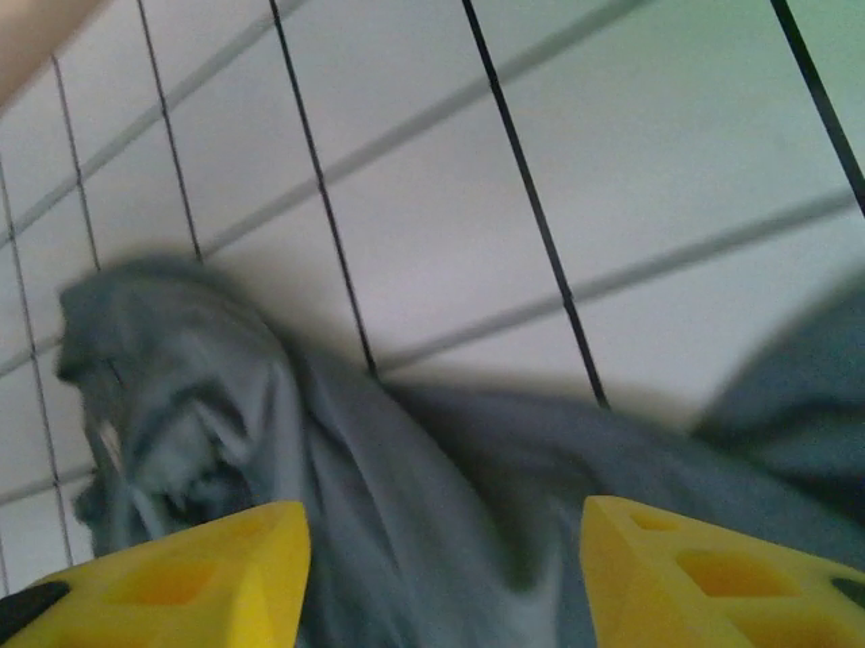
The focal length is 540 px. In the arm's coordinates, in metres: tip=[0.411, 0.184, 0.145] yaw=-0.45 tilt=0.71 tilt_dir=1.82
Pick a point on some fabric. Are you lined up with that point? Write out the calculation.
Fabric: pixel (442, 493)
Going straight down, the gripper lands at: (605, 431)
Error right in the picture ≈ -0.054 m
Error up in the picture ≈ -0.022 m
Picture right, in the arm's axes = (cos(yaw), sin(yaw)) = (cos(-0.45), sin(-0.45)) = (0.900, -0.435)
Picture up, in the arm's axes = (-sin(yaw), cos(yaw)) = (0.435, 0.900)
Move = error right · picture right + error up · picture up = -0.054 · (0.900, -0.435) + (-0.022) · (0.435, 0.900) = (-0.058, 0.004) m
Target = tip + move = (0.411, 0.184) + (-0.058, 0.004) = (0.353, 0.188) m
Length of the move = √((-0.058)² + 0.004²) = 0.058 m
Lined up (within 0.02 m)? 0.058 ≥ 0.02, so no
